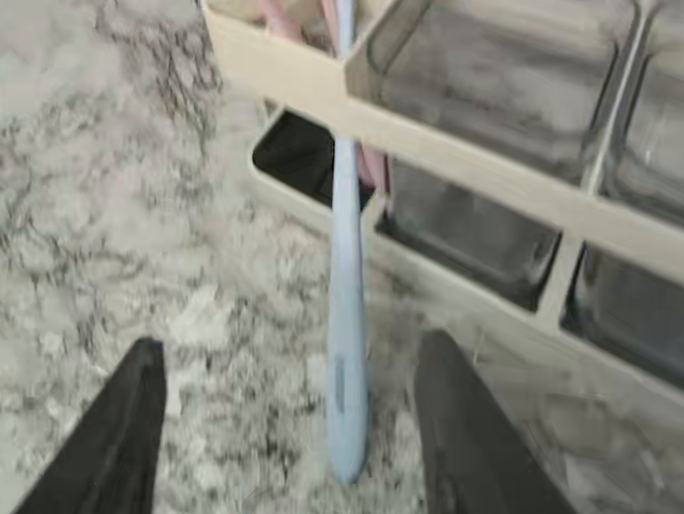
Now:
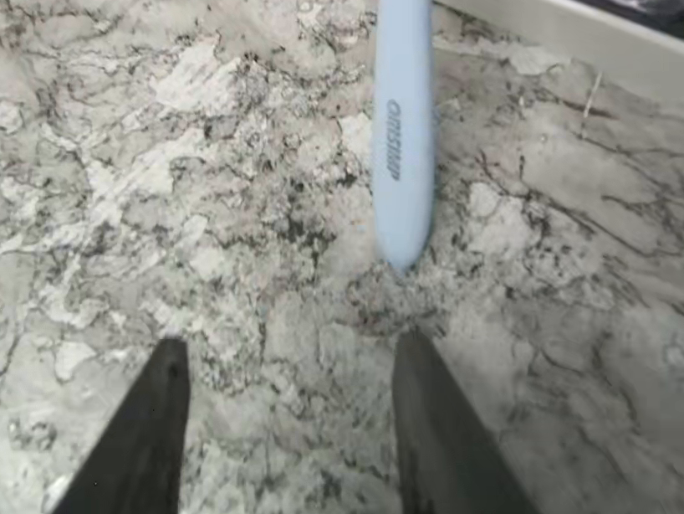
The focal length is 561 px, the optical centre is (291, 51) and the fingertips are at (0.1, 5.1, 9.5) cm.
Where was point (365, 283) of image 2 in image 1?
[321, 494]
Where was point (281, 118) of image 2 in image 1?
[263, 354]
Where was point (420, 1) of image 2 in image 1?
[356, 284]
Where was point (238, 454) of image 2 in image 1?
out of view
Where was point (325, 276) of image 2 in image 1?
[292, 487]
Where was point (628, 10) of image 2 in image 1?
[495, 287]
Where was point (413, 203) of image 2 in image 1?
[353, 434]
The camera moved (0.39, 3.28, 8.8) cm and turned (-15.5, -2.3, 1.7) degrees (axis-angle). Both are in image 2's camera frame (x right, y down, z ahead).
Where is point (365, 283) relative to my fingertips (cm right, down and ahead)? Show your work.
In image 1: (321, 494)
Lens distortion: small
Without the rotation = (321, 494) rotated by (15.5, 2.3, -1.7) degrees = (347, 287)
Shift in x = 347 - 365 = -18 px
Pixels from centre = 347 - 291 = 56 px
Depth = (focal length * move right - pixels from centre * move ahead) / shift = (561 * 0.39 - 56 * 8.8) / (-18) = (218.79 - 492.8) / (-18) = -274.01 / (-18) = 15.2 cm
Right of the camera: about 2.0 cm
Down from the camera: about 5.9 cm
Offset = (right, down, depth) - fingertips = (2.0, 5.9, 15.2) - (0.1, 5.1, 9.5) = (1.9, 0.8, 5.7) cm
Between the fingers? no
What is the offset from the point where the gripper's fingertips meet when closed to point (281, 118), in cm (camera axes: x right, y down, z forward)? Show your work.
In image 1: (263, 354)
Lens distortion: small, but non-square pixels can throw off triangulation
Depth by eye: about 17.3 cm
Right of the camera: about -0.3 cm
Down from the camera: about 1.9 cm
Offset = (right, down, depth) - fingertips = (-0.3, 1.9, 17.3) - (0.1, 5.1, 9.5) = (-0.4, -3.2, 7.8) cm
Between the fingers? no
